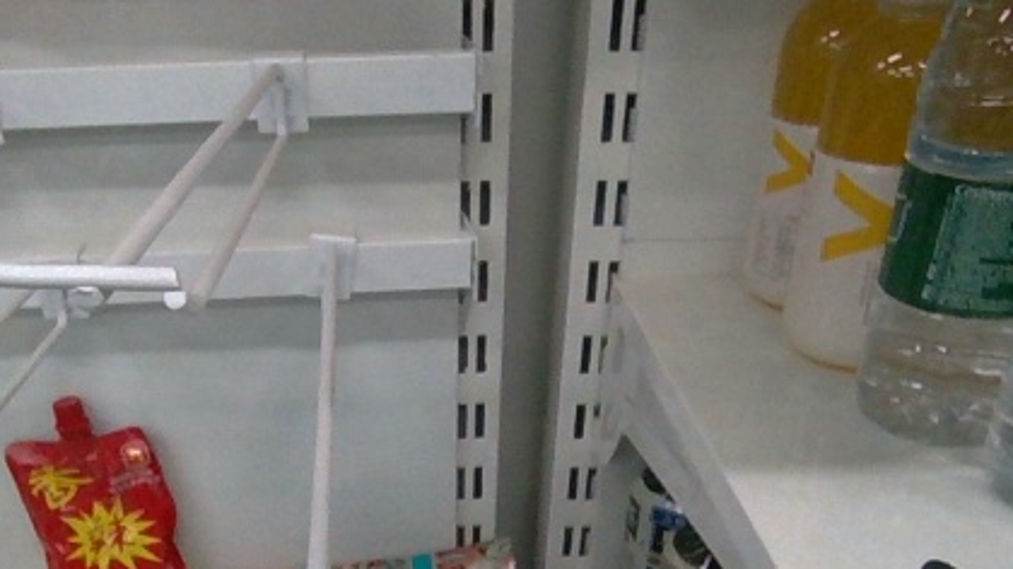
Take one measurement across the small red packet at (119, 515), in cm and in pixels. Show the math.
Physical span: about 8.8 cm
Opposite edges: (44, 544), (173, 496)
Span in the image = sqrt((173 - 44)^2 + (544 - 496)^2) = 138 px
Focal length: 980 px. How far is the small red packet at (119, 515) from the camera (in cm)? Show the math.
Distance from the camera = focal length * physical span / span in the image = 980 * 8.8 / 138 = 62.5 cm
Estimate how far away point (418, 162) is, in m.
0.534
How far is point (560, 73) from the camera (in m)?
0.546
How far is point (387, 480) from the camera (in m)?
0.644
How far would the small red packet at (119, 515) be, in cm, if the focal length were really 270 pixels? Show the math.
Distance from the camera = focal length * physical span / span in the image = 270 * 8.8 / 138 = 17.2 cm
